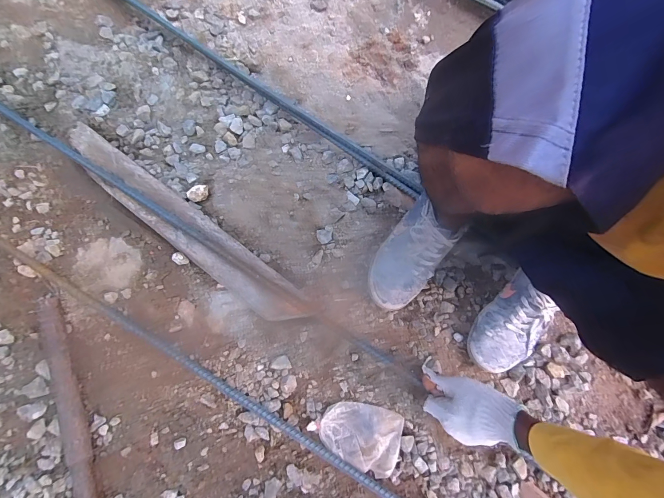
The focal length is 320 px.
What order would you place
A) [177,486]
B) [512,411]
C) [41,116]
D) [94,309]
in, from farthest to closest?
[41,116] > [94,309] > [177,486] > [512,411]

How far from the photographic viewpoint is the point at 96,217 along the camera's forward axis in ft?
2.063

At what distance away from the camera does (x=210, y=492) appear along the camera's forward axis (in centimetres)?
51.0

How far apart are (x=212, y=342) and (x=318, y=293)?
0.208 meters

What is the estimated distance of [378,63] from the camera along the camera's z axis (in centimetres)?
73.2

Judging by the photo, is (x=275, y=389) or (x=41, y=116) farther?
(x=41, y=116)

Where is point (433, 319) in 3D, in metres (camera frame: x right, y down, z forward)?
(0.187, 0.131, 0.594)

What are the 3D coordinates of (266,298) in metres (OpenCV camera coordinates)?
(-0.113, 0.085, 0.549)

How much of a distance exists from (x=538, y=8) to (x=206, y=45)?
764mm

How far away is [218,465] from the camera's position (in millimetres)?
522

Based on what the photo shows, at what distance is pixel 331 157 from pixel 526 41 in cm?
53.9

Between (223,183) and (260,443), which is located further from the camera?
(223,183)

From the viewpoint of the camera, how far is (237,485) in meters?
0.517

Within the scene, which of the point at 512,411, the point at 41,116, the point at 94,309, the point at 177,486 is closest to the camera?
the point at 512,411

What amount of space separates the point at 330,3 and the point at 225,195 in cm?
52.6

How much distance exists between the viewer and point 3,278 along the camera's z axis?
0.604m

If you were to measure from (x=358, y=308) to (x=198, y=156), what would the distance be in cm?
44.7

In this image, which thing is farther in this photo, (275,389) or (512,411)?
(275,389)

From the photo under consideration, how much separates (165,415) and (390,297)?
431 millimetres

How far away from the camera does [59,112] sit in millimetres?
685

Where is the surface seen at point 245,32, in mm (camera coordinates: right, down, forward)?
(-196, -489, 725)

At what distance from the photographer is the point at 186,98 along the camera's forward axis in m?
0.688

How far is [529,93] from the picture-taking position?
5.43 inches
